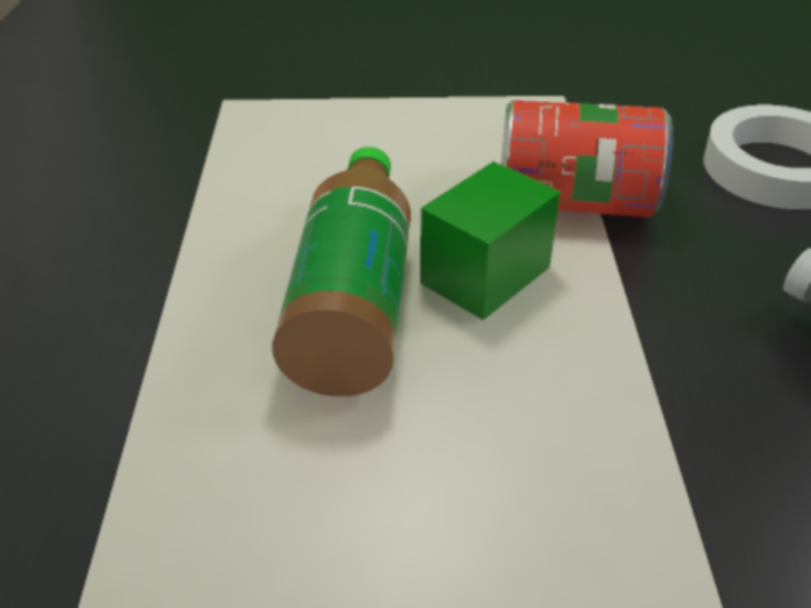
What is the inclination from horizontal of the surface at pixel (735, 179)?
90 degrees

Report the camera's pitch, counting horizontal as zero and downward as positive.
42 degrees

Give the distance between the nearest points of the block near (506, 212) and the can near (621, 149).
1.3 cm

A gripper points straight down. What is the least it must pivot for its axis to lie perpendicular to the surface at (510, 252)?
90 degrees

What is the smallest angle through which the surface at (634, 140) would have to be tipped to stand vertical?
54 degrees

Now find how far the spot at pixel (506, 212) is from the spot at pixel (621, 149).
10.4 cm

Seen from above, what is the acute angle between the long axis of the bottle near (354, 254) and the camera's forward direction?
5 degrees

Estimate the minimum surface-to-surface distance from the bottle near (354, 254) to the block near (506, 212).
0.8 cm

